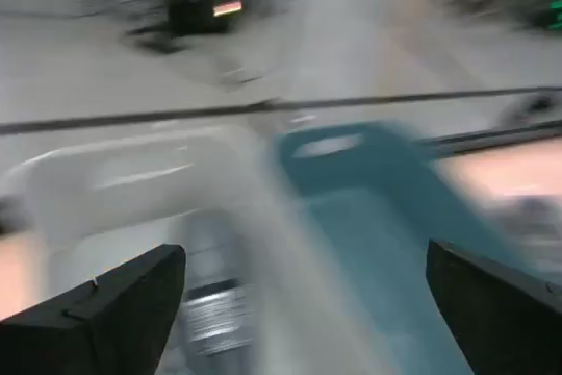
Which side would I find the teal bin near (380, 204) on relative to my fingers, left or right?
right
Along the line the hand is pointing, how far ahead of the fingertips does the teal bin lie? No need to be exact.
20cm
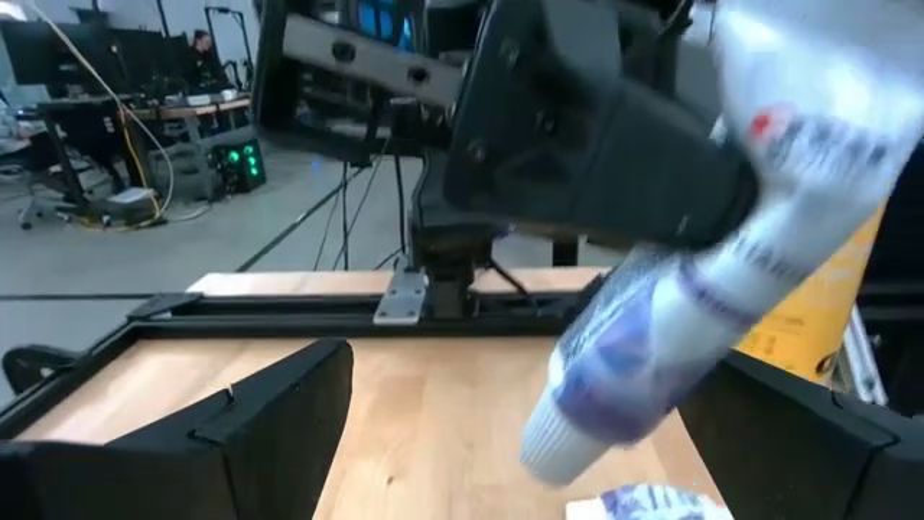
Which side would I find the white Crest tube on relative to my fingers, left or right?
right
